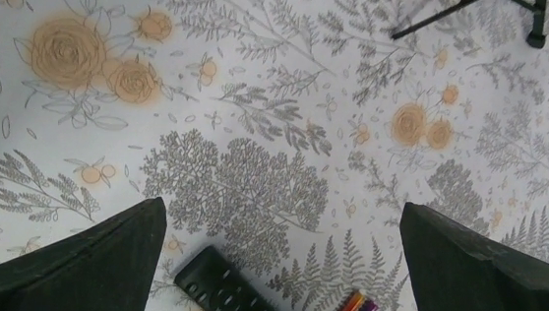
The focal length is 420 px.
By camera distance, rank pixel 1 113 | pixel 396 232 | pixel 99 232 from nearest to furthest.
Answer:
pixel 99 232, pixel 1 113, pixel 396 232

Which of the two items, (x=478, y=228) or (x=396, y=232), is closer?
(x=396, y=232)

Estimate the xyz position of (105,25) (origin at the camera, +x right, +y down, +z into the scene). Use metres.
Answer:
(-0.105, -0.082, 0.268)

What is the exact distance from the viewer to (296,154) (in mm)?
341

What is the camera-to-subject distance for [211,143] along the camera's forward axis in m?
0.310

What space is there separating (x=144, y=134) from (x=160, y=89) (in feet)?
0.107

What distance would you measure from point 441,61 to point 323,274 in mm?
223

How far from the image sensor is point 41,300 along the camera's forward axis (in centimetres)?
7.8

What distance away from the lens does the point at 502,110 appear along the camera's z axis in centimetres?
43.4

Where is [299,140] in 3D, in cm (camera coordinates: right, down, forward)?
(2.0, -1.2, 34.0)

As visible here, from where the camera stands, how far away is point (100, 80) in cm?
27.3

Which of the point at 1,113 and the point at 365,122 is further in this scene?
the point at 365,122

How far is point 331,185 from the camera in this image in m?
0.361

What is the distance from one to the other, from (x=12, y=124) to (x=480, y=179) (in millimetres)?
420

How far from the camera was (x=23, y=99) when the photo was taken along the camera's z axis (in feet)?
0.843

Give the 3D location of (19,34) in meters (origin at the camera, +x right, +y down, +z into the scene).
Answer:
(-0.149, -0.070, 0.250)

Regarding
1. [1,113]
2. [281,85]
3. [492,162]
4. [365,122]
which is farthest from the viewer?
[492,162]

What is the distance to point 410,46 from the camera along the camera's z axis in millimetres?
368

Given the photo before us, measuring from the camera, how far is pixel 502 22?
16.12 inches

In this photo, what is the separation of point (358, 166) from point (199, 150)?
143mm

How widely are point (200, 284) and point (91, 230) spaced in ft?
0.715

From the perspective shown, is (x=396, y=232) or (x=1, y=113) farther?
(x=396, y=232)

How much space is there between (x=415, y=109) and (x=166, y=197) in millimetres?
232
